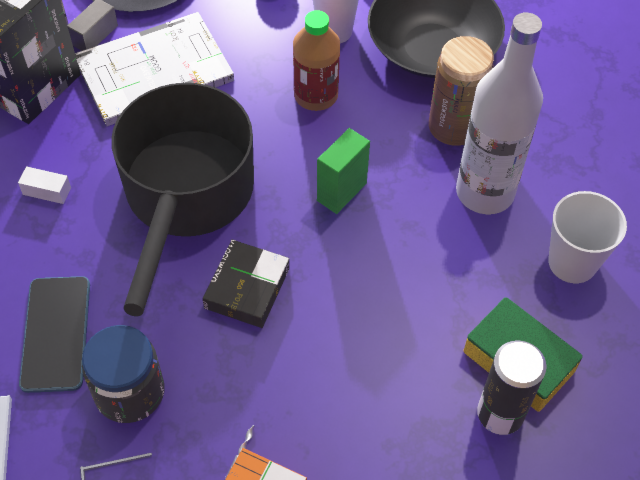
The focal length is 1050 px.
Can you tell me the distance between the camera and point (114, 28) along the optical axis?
1480 millimetres

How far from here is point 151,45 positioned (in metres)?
1.447

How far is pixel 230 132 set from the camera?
1.355 metres

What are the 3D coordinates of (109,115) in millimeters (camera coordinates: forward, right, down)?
(1381, -277, -164)

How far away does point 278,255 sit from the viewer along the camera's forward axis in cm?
125.5

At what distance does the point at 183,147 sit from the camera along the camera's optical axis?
4.487 ft

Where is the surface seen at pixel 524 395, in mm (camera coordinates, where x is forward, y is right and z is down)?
(1071, 209, 159)

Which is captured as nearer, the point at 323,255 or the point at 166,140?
the point at 323,255

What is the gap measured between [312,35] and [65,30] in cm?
32.4

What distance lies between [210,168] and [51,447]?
16.01 inches

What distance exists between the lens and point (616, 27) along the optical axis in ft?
4.902

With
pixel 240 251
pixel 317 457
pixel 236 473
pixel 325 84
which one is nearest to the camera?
pixel 236 473

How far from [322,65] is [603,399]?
0.533 m

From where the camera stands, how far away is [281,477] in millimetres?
1064

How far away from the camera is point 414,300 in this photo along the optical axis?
4.115ft

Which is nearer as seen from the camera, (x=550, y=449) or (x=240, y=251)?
(x=550, y=449)

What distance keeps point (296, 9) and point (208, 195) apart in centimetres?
40.3
